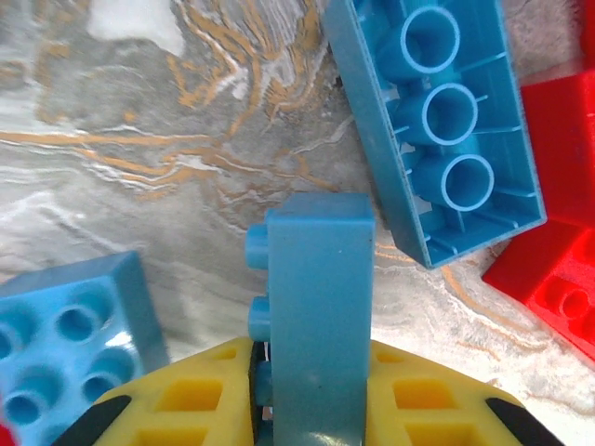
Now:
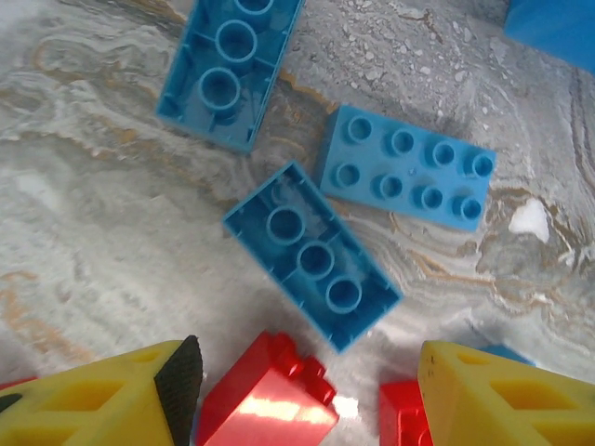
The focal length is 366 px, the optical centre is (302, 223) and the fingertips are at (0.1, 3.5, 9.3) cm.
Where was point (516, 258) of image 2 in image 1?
[122, 92]
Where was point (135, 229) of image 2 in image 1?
out of view
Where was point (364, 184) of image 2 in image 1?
out of view
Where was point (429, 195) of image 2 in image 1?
out of view
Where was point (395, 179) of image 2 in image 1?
out of view
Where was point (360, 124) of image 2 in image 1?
out of view
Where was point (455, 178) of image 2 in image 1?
out of view
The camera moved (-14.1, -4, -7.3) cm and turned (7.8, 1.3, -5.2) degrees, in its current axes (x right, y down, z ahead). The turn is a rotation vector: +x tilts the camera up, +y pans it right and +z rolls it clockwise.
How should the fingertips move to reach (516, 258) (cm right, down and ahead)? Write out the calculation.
In image 1: (122, 92)
Lens distortion: small
Corrected for the turn = (122, 92) rotated by (-7.8, -1.3, 5.2) degrees = (129, 129)
Disparity in x = 129 − 516 = -387 px
Pixels from centre = 129 − 302 = -173 px
Depth = (focal length × move right − pixels from centre × move ahead) ÷ disparity = (366 × (-14.1) − (-173) × (-7.3)) ÷ (-387) = (-5160.6 − 1262.9) ÷ (-387) = -6423.5 ÷ (-387) = 16.6 cm
Right of the camera = (x − centre x) × depth ÷ focal length = (516 − 302) × 16.6 ÷ 366 = 9.7 cm
Down from the camera = (y − centre y) × depth ÷ focal length = (258 − 223) × 16.6 ÷ 366 = 1.6 cm
Offset = (right, down, depth) − fingertips = (9.7, 1.6, 16.6) − (0.1, 3.5, 9.3) = (9.6, -1.9, 7.3) cm
Between the fingers? no
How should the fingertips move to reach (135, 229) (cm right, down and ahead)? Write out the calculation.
In image 1: out of view, so can't triangulate
Depth ≈ 13.6 cm
Right of the camera = (x − centre x) × depth ÷ focal length = (135 − 302) × 13.6 ÷ 366 = -6.2 cm
Down from the camera = (y − centre y) × depth ÷ focal length = (229 − 223) × 13.6 ÷ 366 = 0.2 cm
Offset = (right, down, depth) − fingertips = (-6.2, 0.2, 13.6) − (0.1, 3.5, 9.3) = (-6.3, -3.3, 4.3) cm
Between the fingers? no
